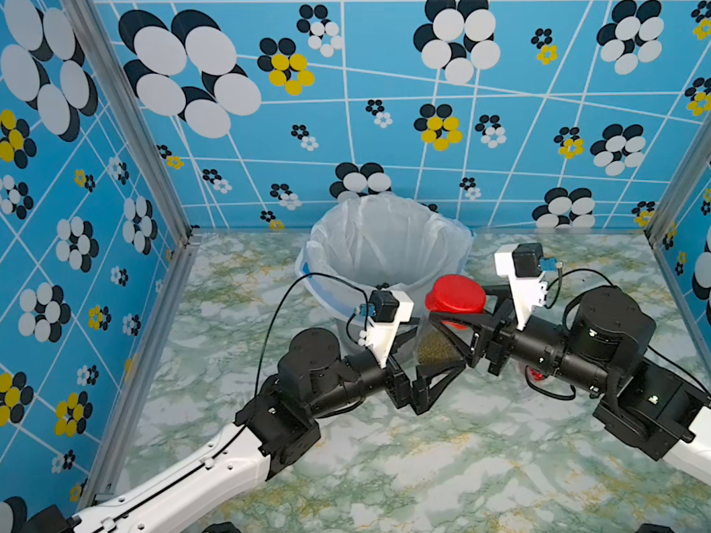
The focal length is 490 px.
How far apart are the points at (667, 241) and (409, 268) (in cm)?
68.7
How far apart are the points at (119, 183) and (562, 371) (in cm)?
91.2
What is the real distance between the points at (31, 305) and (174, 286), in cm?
39.5
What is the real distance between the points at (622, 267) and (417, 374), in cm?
77.6
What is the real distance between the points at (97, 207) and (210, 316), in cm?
31.5
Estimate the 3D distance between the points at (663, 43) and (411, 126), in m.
0.492
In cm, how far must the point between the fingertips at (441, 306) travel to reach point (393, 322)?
6.8
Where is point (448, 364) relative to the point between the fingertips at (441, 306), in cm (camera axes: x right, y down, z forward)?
0.9, 7.2, -0.3
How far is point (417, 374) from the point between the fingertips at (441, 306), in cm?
9.0
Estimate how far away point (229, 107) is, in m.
1.013
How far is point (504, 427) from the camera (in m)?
0.913
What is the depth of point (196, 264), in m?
1.168
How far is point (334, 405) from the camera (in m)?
0.604
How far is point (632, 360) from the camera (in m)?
0.476
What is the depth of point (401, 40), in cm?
91.3
